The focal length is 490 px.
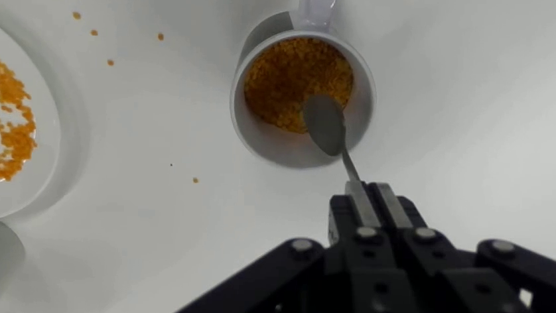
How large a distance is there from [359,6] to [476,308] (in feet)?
0.971

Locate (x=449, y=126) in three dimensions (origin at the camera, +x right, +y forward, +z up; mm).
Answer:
(142, 399, 24)

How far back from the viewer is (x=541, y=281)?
0.111 metres

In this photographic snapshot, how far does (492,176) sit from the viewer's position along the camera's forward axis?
0.420 meters

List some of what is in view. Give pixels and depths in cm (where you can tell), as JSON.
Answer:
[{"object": "plate", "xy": [46, 124], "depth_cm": 38.2}, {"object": "spoon", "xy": [323, 121]}]

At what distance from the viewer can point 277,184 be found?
0.416 meters

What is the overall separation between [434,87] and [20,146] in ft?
1.096

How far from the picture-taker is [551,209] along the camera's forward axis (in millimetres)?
437

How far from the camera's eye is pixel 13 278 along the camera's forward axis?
45.3 centimetres

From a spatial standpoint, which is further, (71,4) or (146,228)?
(146,228)

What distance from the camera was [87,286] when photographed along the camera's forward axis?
46.0cm

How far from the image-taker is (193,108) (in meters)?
0.384

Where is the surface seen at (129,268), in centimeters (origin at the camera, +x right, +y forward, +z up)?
(-13.8, 45.1, -10.5)

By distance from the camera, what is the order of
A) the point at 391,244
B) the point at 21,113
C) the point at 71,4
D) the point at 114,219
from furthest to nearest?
the point at 114,219
the point at 21,113
the point at 71,4
the point at 391,244

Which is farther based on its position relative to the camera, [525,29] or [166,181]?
[166,181]

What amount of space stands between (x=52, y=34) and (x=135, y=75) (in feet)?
0.210

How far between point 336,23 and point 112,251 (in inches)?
11.07

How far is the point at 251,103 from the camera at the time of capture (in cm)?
34.6
